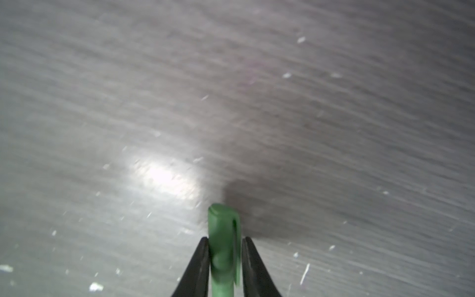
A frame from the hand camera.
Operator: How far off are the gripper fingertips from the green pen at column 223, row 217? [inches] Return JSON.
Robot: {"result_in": 0.9}
